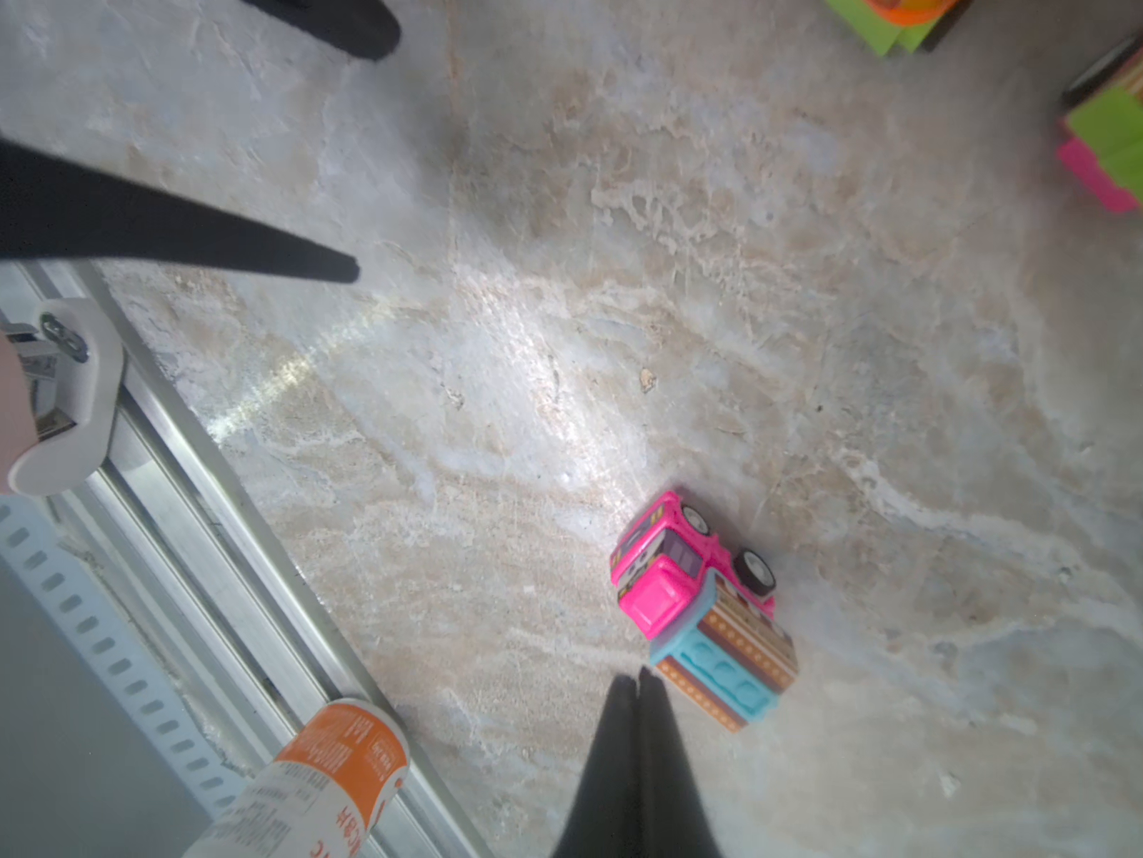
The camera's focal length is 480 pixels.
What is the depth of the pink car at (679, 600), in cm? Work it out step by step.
Actual size ≈ 3.0 cm
Opposite edges: (651, 638), (721, 545)
Apparent size = √((721 − 651)² + (638 − 545)²) = 116 px
Distance = focal length × actual size ÷ apparent size = 480 × 3.0 ÷ 116 = 12.4 cm
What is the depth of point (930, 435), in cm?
12.4
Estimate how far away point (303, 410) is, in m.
0.161
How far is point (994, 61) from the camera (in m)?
0.101
